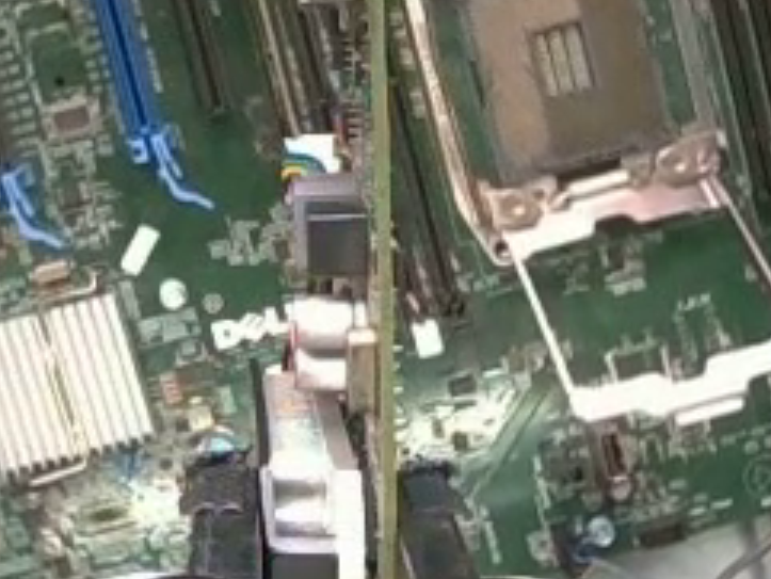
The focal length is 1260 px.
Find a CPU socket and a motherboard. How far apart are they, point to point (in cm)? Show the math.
CPU socket: pixel (551, 30), depth ≈ 34.6 cm
Motherboard: pixel (33, 97), depth ≈ 34.5 cm
Difference across the image ≈ 14.3 cm
Depth difference = 34.6 − 34.5 = 0.1 cm
Straight-line distance = √(difference across the image² + depth difference²) = √(14.3² + 0.1²) = 14.3 cm
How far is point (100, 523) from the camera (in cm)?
35.5
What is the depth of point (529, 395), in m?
0.357
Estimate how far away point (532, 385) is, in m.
0.356
